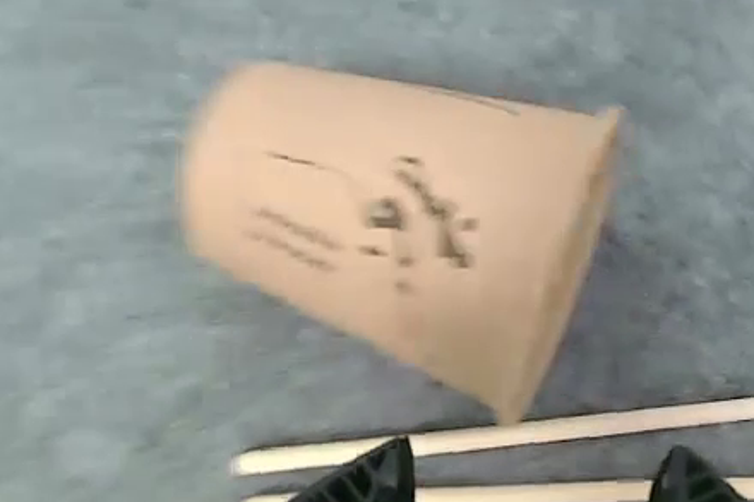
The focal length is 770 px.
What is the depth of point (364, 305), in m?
0.17
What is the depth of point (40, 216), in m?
0.22
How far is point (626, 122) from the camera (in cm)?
23.1
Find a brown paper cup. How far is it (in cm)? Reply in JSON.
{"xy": [403, 228], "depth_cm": 16.4}
